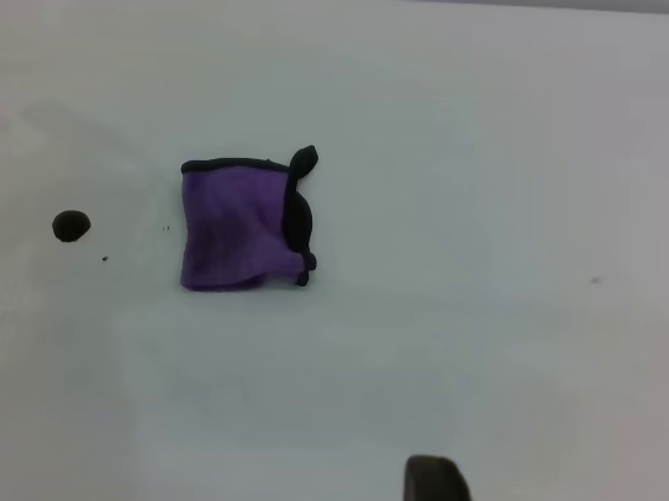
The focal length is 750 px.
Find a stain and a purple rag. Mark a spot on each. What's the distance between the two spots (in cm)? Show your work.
Stain: at (72, 222), depth ≈ 60.4 cm
Purple rag: at (247, 215), depth ≈ 57.6 cm
Offset across the image ≈ 14.1 cm
Depth offset = 60.4 − 57.6 = 2.8 cm
Distance = √(offset across the image² + depth offset²) = √(14.1² + 2.8²) = 14.4 cm
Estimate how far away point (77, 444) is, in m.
0.50
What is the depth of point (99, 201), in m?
0.61
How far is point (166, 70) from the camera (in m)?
0.69
